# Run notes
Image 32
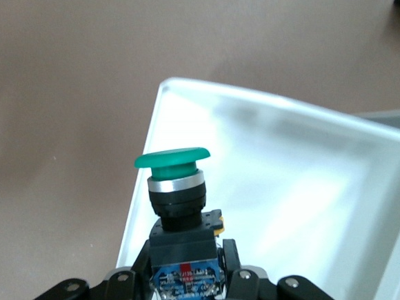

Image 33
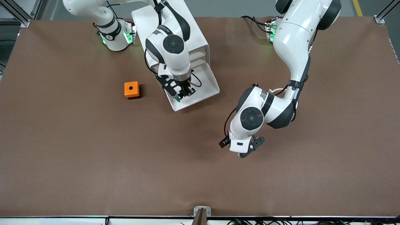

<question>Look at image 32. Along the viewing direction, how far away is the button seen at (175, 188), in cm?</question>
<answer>12.7 cm</answer>
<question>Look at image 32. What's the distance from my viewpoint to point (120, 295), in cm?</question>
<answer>9.9 cm</answer>
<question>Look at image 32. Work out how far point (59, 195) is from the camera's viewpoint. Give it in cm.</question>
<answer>30.6 cm</answer>
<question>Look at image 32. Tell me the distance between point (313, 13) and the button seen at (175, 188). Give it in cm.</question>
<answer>25.1 cm</answer>
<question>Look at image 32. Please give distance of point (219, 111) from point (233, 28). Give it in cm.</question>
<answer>9.3 cm</answer>
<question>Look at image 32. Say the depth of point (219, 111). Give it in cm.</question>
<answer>25.9 cm</answer>
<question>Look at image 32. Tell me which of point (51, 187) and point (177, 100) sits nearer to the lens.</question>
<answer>point (177, 100)</answer>
